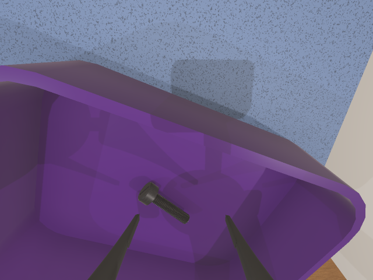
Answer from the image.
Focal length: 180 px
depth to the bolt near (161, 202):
0.200 m
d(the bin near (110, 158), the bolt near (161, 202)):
0.071 m
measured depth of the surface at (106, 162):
0.193 m
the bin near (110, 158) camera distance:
0.191 m
